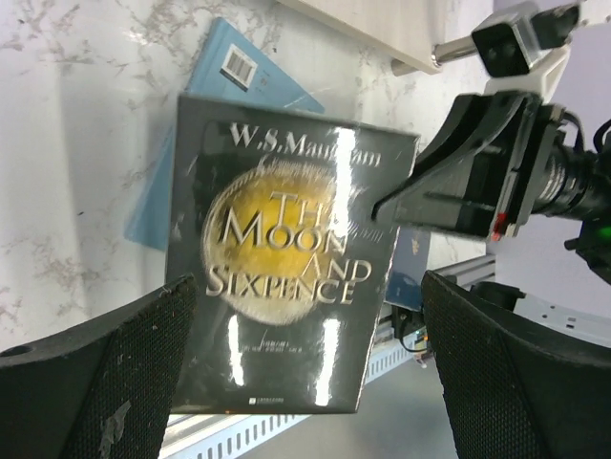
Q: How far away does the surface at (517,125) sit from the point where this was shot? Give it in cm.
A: 23.7 cm
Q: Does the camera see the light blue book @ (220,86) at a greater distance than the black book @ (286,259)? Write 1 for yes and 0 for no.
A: 1
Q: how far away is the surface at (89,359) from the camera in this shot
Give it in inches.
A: 3.1 in
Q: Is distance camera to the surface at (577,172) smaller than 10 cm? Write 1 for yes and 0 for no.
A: 0
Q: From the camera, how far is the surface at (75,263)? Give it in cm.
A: 28.2 cm
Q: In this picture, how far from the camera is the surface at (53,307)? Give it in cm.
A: 27.4 cm
